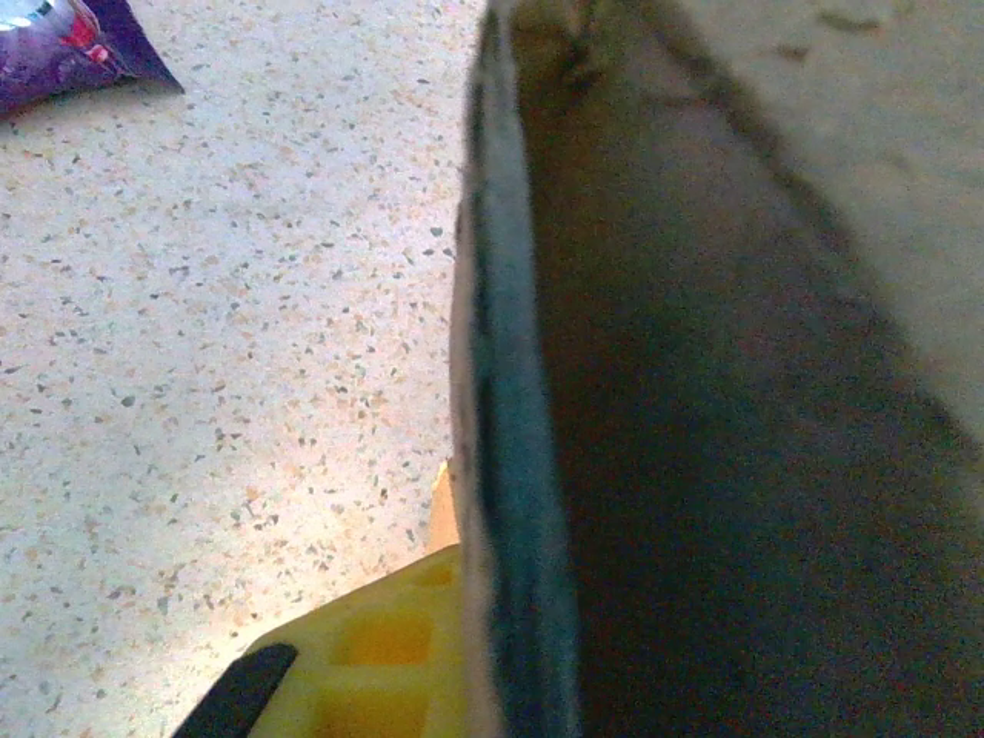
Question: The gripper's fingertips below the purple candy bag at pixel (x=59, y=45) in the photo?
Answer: yes

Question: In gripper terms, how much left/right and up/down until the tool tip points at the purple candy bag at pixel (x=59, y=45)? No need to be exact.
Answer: left 136 millimeters and up 78 millimeters

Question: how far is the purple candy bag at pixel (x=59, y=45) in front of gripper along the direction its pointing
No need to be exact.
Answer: 136 millimeters

